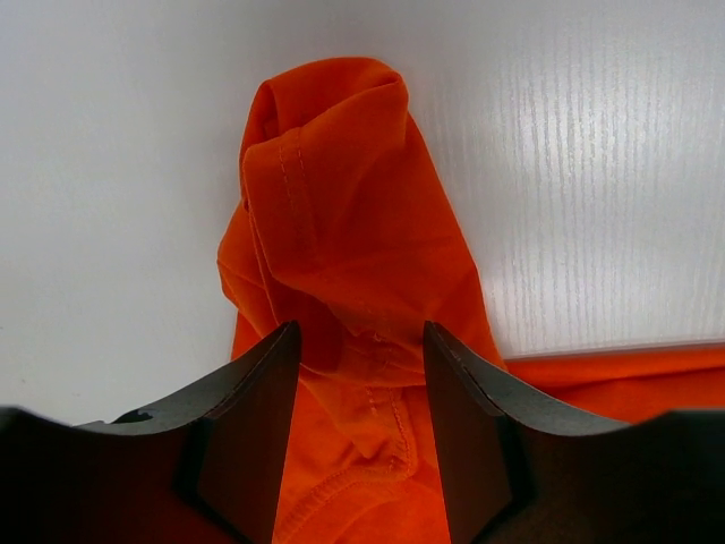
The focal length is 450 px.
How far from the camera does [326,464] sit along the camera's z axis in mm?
221

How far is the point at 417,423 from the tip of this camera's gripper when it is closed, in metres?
0.057

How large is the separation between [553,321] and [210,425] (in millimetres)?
152

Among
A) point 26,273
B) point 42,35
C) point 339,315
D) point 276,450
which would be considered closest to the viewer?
point 276,450

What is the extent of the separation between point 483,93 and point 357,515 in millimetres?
209

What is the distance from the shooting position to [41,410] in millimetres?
262

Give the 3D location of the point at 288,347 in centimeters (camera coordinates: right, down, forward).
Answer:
(-2.2, 2.0, 12.9)

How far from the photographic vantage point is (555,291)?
0.176 metres

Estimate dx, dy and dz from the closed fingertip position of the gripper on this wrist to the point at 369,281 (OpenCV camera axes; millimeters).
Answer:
(3, -16, 0)

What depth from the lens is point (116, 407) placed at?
0.249 meters

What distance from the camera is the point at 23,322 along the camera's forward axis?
0.238 m

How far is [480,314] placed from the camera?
0.557ft

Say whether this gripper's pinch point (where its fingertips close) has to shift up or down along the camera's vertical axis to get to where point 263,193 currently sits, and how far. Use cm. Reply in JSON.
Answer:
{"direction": "up", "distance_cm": 4.3}

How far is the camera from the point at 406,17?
151mm

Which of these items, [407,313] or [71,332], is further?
[71,332]

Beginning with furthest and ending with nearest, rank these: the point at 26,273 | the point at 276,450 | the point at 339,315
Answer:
the point at 26,273 → the point at 339,315 → the point at 276,450

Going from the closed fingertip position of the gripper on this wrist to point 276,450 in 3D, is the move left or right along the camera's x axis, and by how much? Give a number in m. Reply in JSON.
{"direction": "left", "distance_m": 0.021}

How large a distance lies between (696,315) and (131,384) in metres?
0.267

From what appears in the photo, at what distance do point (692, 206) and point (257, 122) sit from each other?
0.508 ft

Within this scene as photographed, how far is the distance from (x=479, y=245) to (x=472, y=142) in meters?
0.039

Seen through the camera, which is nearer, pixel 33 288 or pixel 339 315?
pixel 339 315

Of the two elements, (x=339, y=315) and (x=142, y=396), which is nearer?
(x=339, y=315)

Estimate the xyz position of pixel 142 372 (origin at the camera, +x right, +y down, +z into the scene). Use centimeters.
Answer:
(-11.9, 5.0, 23.5)

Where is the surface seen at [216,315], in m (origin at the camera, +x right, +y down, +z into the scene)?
(-0.070, 0.017, 0.212)

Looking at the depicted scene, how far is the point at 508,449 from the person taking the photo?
6.2 cm

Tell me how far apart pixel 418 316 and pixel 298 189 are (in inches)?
2.37

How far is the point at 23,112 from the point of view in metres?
0.191
